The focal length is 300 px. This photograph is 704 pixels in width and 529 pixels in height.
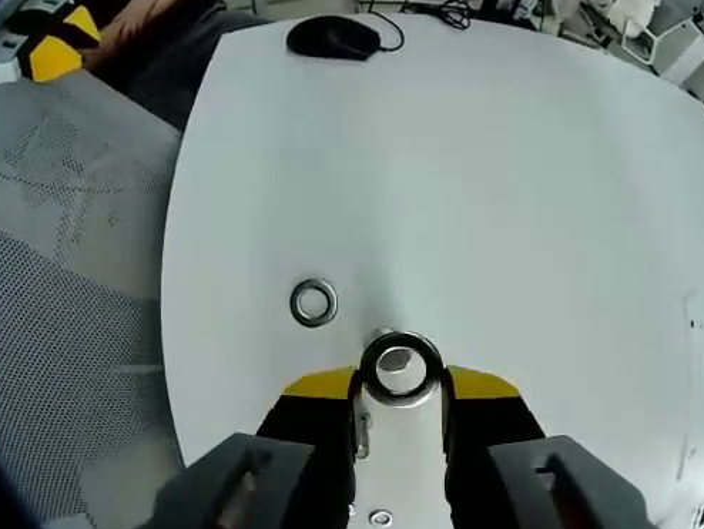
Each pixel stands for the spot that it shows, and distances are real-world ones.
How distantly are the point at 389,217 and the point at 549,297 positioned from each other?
6.20 inches

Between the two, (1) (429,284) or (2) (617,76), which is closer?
(1) (429,284)

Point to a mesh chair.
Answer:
(42, 255)

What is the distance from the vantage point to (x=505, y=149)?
0.255 m

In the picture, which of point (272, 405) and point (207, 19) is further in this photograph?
point (207, 19)

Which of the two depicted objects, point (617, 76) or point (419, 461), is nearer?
point (419, 461)

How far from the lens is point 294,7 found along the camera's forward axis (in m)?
1.485

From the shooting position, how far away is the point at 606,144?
0.256 metres

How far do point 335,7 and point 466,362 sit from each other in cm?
217.0

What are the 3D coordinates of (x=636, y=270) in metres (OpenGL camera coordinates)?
(0.308, -0.016, -0.219)

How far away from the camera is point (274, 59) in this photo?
0.296 meters

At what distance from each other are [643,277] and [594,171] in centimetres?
13.8

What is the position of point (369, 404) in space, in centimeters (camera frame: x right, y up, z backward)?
(1.1, -10.5, -20.9)

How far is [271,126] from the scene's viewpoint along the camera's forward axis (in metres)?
0.269

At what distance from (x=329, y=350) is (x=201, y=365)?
0.366 ft

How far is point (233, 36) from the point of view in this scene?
12.48 inches

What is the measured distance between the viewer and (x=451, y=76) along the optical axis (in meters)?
0.280

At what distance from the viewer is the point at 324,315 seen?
225mm

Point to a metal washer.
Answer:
(401, 368)
